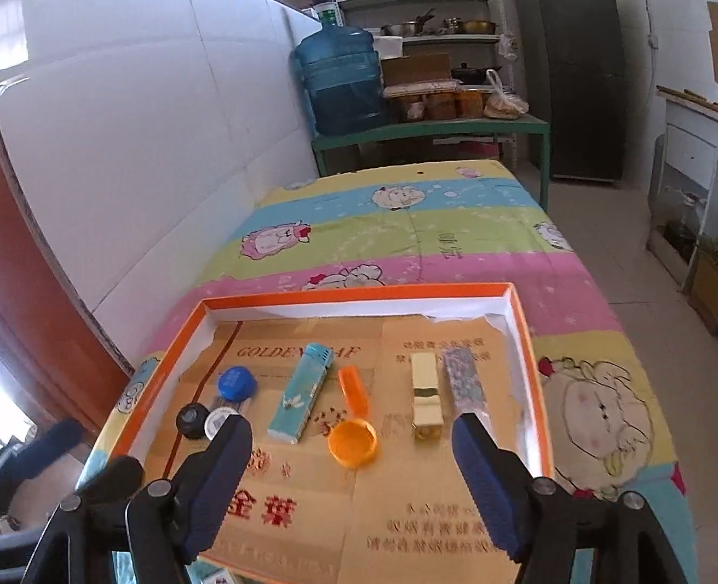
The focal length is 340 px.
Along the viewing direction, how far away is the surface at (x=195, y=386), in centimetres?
That's 26.7 cm.
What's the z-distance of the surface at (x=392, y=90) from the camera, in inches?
The depth is 40.0 in.
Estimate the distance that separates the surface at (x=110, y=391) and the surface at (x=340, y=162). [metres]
Roughly 1.305 m.
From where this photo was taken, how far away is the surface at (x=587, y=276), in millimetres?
Approximately 296 mm.
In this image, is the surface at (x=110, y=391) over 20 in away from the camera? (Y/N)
N.
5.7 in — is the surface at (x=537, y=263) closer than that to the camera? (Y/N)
N.
